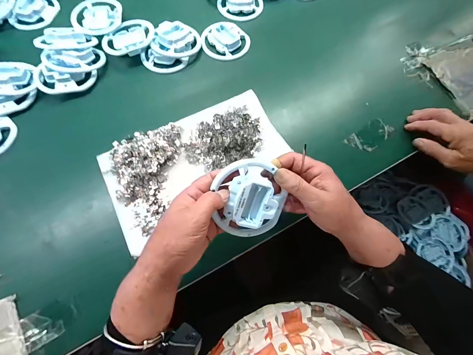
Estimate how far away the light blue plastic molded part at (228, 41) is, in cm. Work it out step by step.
Edges: (201, 41), (250, 41)
True size ≈ 10.4 cm
Apparent size = 250 - 201 = 49 px
Focal length ≈ 230 px
Distance from the camera = focal length × true size / apparent size = 230 × 10.4 / 49 = 48.8 cm
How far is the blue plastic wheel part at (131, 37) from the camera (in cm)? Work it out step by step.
Edges: (107, 54), (151, 23)
True size ≈ 10.8 cm
Apparent size = √((151 - 107)² + (54 - 23)²) = 54 px
Distance from the camera = focal length × true size / apparent size = 230 × 10.8 / 54 = 46.0 cm
